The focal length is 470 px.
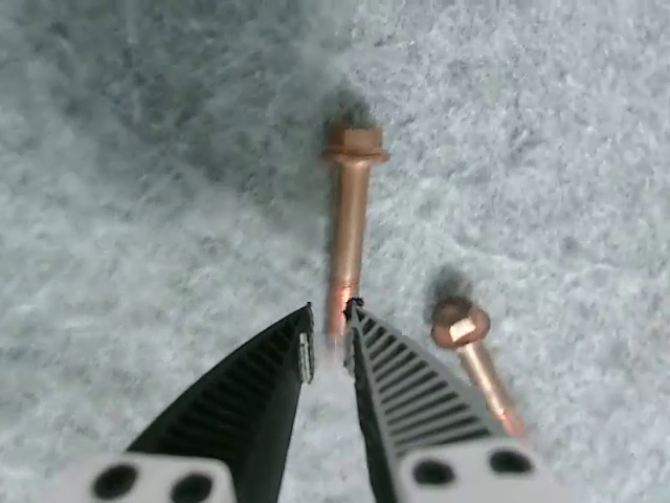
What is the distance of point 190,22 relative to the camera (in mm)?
134

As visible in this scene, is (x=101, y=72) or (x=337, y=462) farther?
(x=337, y=462)

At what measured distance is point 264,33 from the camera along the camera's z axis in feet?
0.456

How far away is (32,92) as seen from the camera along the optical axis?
128mm

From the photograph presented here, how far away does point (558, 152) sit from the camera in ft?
0.556

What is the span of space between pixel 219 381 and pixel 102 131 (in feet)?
0.264

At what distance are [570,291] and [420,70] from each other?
101 millimetres

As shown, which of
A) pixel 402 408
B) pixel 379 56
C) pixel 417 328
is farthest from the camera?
pixel 417 328

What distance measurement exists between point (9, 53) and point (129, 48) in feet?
0.099

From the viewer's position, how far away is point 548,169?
170 mm

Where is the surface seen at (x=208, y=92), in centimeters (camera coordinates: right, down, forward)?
(-3.7, -4.6, 13.8)

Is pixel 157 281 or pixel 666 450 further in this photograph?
pixel 666 450

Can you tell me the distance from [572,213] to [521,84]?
0.168 feet

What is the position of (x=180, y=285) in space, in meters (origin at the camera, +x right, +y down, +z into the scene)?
(-0.048, 0.011, 0.147)

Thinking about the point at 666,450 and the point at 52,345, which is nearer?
the point at 52,345

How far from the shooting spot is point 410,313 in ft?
0.552

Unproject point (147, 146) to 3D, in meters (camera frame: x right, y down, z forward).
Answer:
(-0.055, -0.030, 0.137)

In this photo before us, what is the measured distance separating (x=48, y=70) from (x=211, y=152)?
0.047 m

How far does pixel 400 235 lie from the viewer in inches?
6.35

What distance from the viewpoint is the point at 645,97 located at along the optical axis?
0.569 feet

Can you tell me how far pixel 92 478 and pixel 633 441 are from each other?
0.220 meters

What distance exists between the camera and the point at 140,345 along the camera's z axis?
148 millimetres

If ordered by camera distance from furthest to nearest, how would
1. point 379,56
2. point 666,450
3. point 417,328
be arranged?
point 666,450 → point 417,328 → point 379,56
